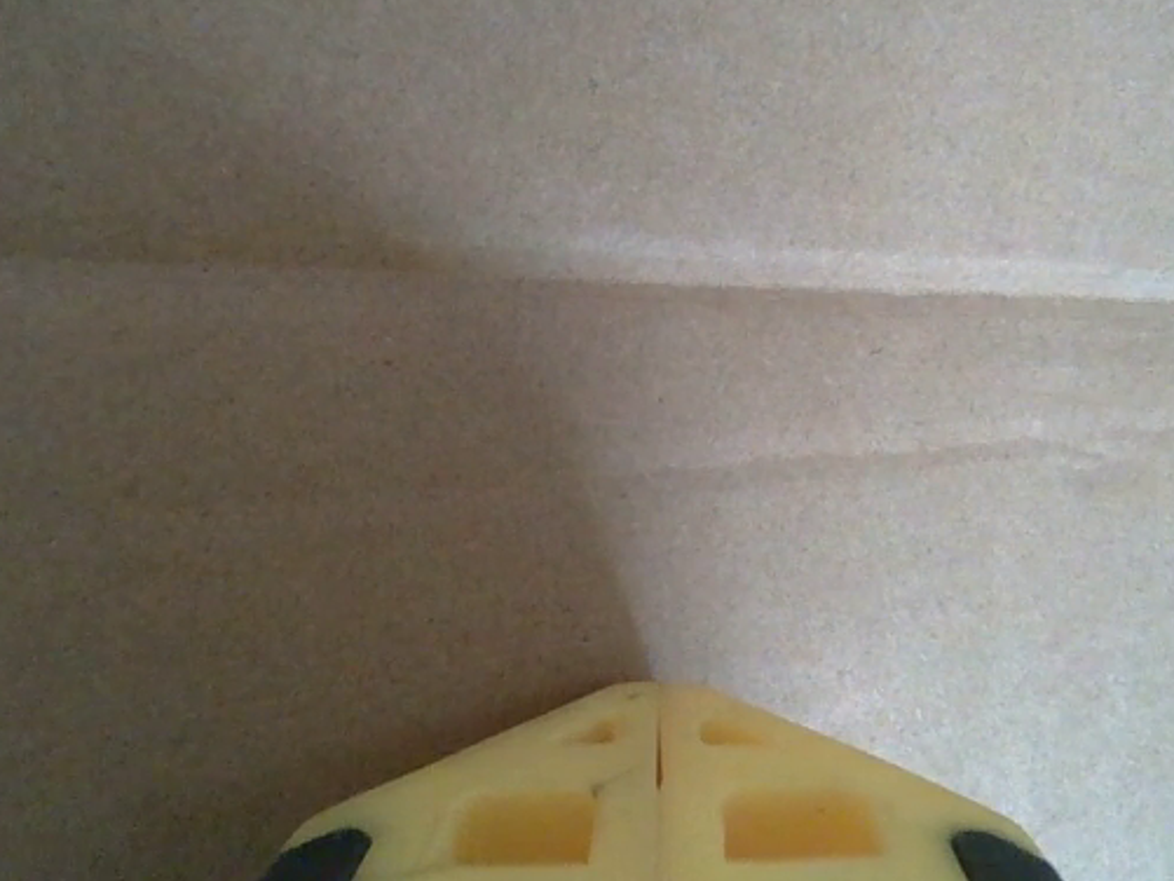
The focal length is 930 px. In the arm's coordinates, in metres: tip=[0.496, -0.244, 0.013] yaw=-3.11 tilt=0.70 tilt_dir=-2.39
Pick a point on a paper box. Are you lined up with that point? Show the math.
Paper box: pixel (596, 108)
Spot straight below the gripper: (632, 721)
Offset right in the image ≈ -0.005 m
Offset up in the image ≈ 0.062 m
Image right, in the arm's axes = (cos(yaw), sin(yaw)) = (cos(-3.11), sin(-3.11)) = (-1.000, -0.032)
Image up, in the arm's axes = (-sin(yaw), cos(yaw)) = (0.032, -1.000)
Move = offset right × image right + offset up × image up = -0.005 × (-1.000, -0.032) + 0.062 × (0.032, -1.000) = (0.007, -0.062) m
New position = tip + move = (0.496, -0.244) + (0.007, -0.062) = (0.503, -0.306) m
Distance to move = √(0.007² + (-0.062)²) = 0.062 m
Lined up (within 0.02 m)? 0.062 ≥ 0.02, so no
